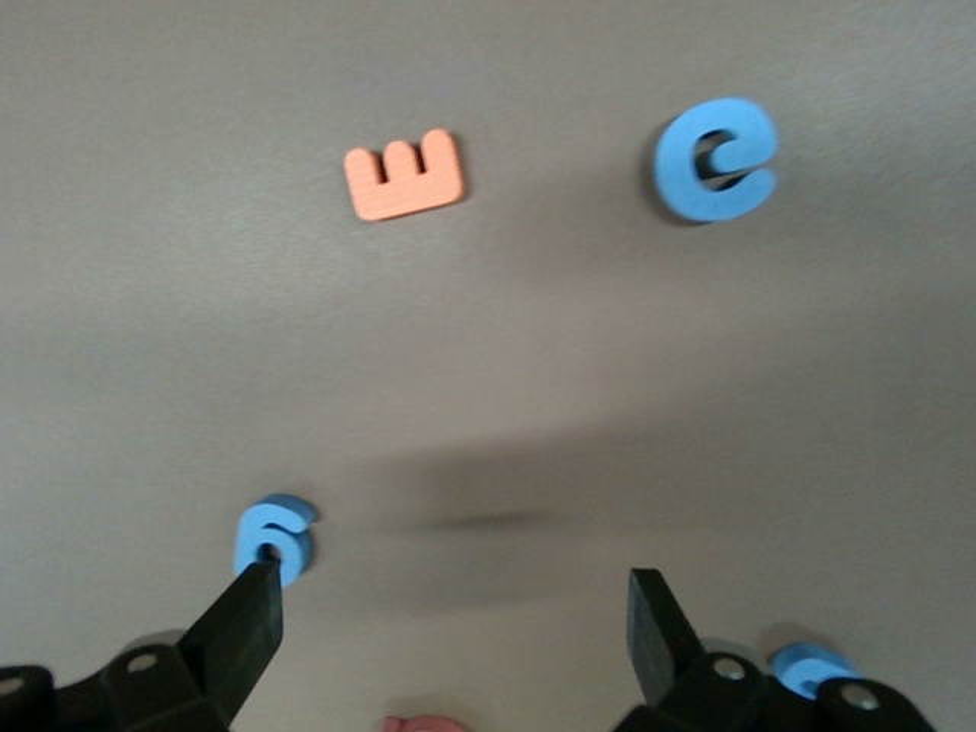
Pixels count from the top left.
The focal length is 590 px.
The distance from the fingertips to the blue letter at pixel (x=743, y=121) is 151 mm.
